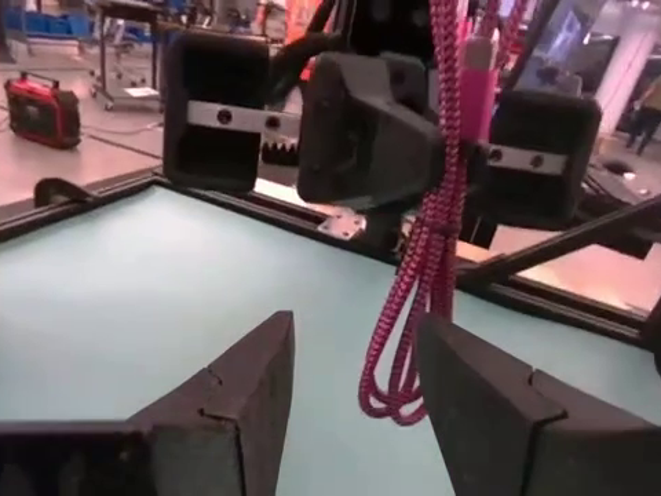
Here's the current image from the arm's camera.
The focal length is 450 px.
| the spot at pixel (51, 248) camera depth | 53.0 cm |
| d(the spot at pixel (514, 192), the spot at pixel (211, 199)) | 60.0 cm |
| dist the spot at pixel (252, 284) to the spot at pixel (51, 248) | 24.8 cm |
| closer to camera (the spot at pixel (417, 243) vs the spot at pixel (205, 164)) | The spot at pixel (417, 243) |
